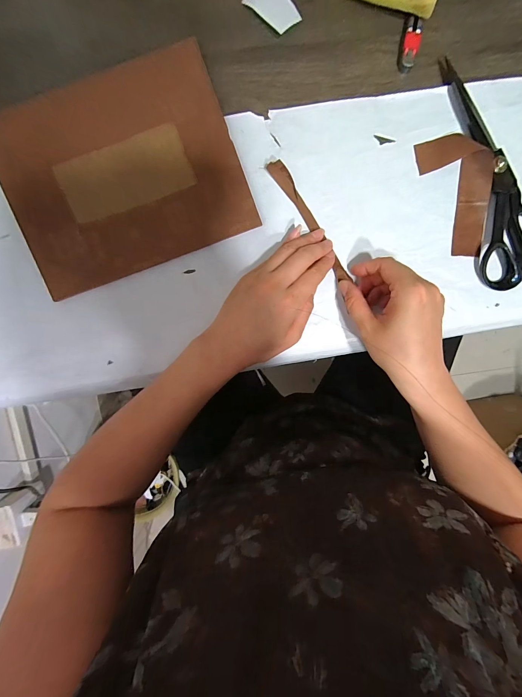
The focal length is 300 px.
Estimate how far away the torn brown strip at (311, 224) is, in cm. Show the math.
Opposite edges: (271, 161), (348, 280)
Physical size ≈ 14.9 cm
Size in pixels = √((348 − 271)² + (280 − 161)²) = 142 px
Depth = focal length × physical size ÷ size in pixels = 300 × 14.9 ÷ 142 = 31.5 cm
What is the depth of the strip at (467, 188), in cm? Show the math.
Opposite edges: (440, 137), (477, 256)
Physical size ≈ 13.1 cm
Size in pixels = √((477 − 440)² + (256 − 137)²) = 125 px
Depth = focal length × physical size ÷ size in pixels = 300 × 13.1 ÷ 125 = 31.4 cm
